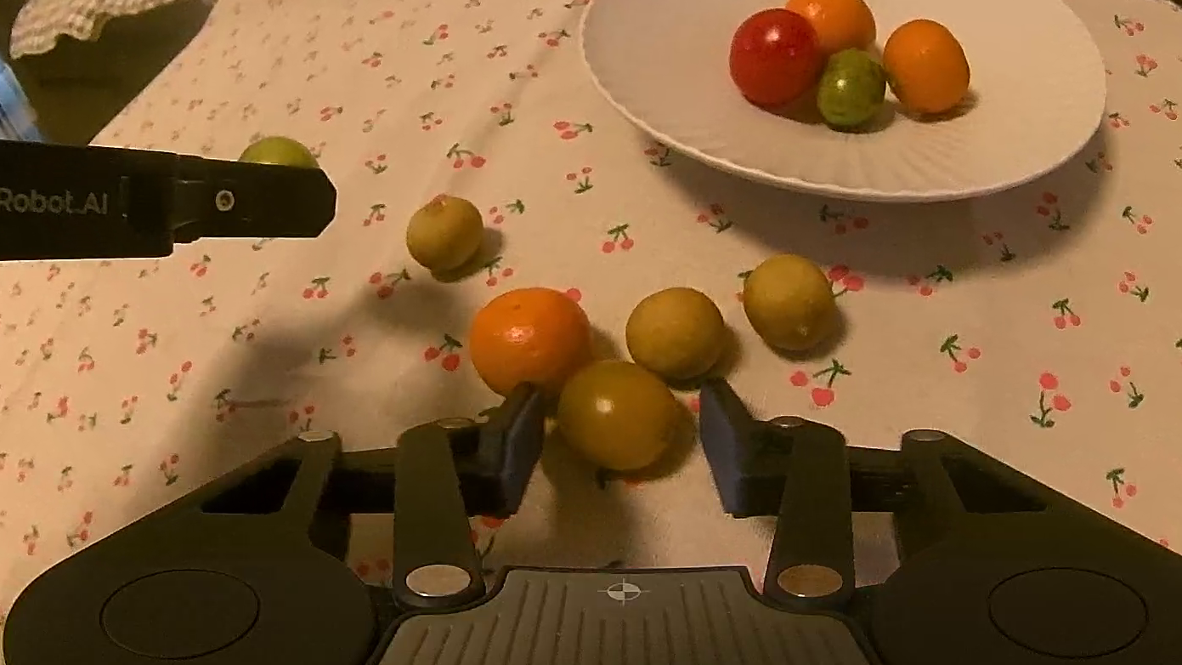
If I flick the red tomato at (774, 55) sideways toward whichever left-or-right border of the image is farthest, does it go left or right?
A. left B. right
A
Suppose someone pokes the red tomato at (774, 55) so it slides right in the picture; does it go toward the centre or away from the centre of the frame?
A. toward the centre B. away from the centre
B
